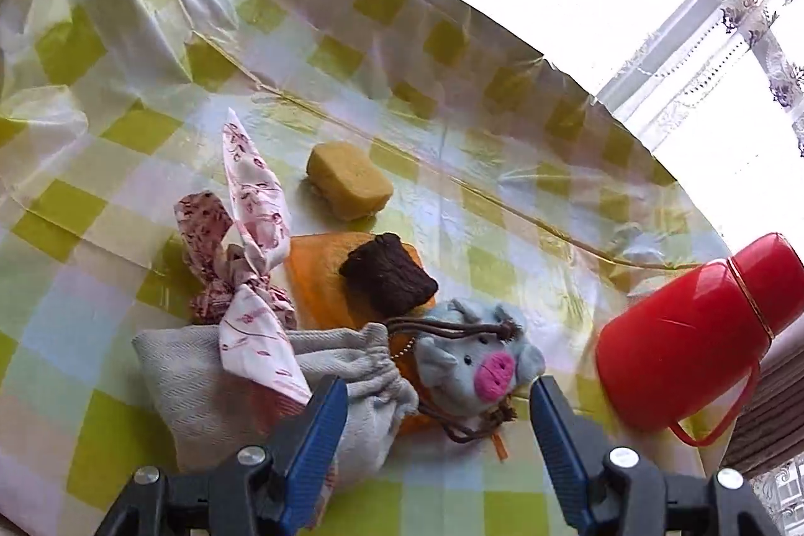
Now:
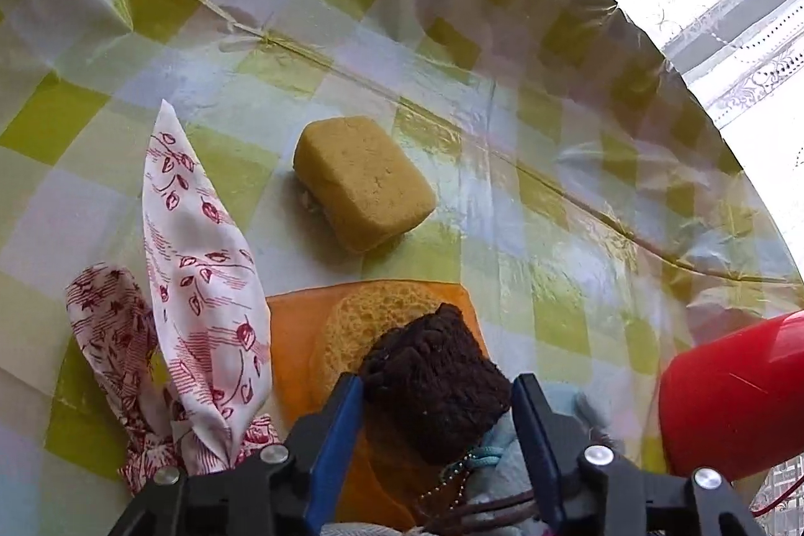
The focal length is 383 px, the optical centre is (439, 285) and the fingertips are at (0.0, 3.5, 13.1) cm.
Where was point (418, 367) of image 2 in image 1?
[376, 251]
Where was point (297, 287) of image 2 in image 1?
[308, 233]
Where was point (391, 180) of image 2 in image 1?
[365, 176]
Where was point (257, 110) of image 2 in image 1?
[280, 141]
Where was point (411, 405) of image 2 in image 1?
[371, 270]
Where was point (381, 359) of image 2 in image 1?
[355, 250]
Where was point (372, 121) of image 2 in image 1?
[354, 146]
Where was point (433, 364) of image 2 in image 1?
[385, 252]
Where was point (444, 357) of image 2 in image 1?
[391, 251]
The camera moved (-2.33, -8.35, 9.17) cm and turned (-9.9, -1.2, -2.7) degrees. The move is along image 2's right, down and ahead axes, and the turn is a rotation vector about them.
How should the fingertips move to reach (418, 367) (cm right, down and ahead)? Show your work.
Match in image 1: (376, 251)
Lens distortion: small
Without the rotation = (376, 251) rotated by (9.9, 1.2, 2.7) degrees = (386, 180)
Disparity in y = 180 − 367 = -187 px
Pixels from centre = 180 − 285 = -105 px
Depth = (focal length × move down − pixels from centre × move ahead) ÷ disparity = (383 × (-8.35) − (-105) × 9.17) ÷ (-187) = (-3198.05 − (-962.85)) ÷ (-187) = -2235.2 ÷ (-187) = 12.0 cm
Right of the camera = (x − centre x) × depth ÷ focal length = (418 − 439) × 12.0 ÷ 383 = -0.7 cm
Down from the camera = (y − centre y) × depth ÷ focal length = (367 − 285) × 12.0 ÷ 383 = 2.6 cm
From the fingertips = (right, down, depth) − fingertips = (-0.7, 2.6, 12.0) − (0.0, 3.5, 13.1) = (-0.7, -0.9, -1.1) cm
Would the fingertips close on that exact spot? maybe
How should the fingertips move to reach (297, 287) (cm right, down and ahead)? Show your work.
Match in image 1: (308, 233)
Lens distortion: small
Without the rotation = (308, 233) rotated by (9.9, 1.2, 2.7) degrees = (316, 158)
Disparity in y = 158 − 287 = -129 px
Pixels from centre = 158 − 285 = -127 px
Depth = (focal length × move down − pixels from centre × move ahead) ÷ disparity = (383 × (-8.35) − (-127) × 9.17) ÷ (-129) = (-3198.05 − (-1164.59)) ÷ (-129) = -2033.46 ÷ (-129) = 15.8 cm
Right of the camera ≈ -6.1 cm
Down from the camera ≈ 0.1 cm
From the fingertips = (right, down, depth) − fingertips = (-6.1, 0.1, 15.8) − (0.0, 3.5, 13.1) = (-6.1, -3.4, 2.7) cm
Would the fingertips close on that exact spot? no
